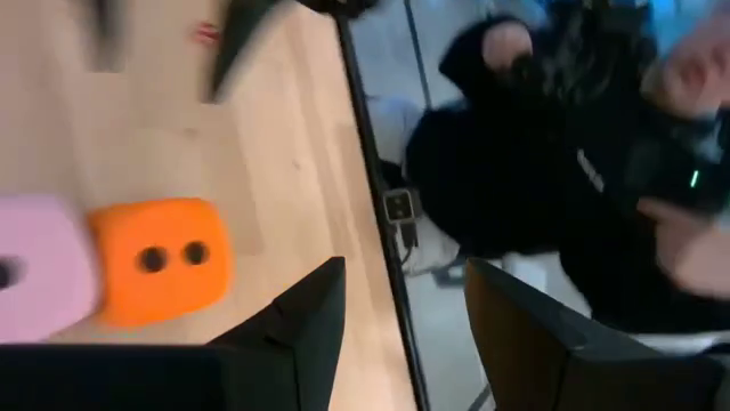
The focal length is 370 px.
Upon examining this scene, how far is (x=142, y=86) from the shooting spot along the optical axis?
0.316 meters

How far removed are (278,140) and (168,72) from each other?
4.91 inches

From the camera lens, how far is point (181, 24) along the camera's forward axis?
0.348 meters

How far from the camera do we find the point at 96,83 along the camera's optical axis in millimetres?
291

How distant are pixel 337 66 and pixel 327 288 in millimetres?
469

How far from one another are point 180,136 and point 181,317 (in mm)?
162

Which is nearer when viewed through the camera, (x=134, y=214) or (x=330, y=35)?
(x=134, y=214)

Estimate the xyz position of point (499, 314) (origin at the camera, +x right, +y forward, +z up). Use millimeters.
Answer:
(29, 82, -23)

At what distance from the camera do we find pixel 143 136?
31.2 centimetres

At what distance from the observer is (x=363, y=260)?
0.485 meters

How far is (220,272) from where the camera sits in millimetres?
277

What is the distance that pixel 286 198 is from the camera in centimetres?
41.0

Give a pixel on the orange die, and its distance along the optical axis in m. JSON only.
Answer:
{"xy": [161, 274], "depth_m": 0.249}

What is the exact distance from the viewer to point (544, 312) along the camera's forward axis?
7.2cm

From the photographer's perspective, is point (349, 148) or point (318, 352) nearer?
point (318, 352)

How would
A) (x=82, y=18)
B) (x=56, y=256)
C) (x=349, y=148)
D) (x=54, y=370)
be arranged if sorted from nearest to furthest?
(x=54, y=370) → (x=56, y=256) → (x=82, y=18) → (x=349, y=148)

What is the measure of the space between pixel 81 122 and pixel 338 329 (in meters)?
0.302

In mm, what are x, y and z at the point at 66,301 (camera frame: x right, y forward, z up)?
(-167, 202, -51)
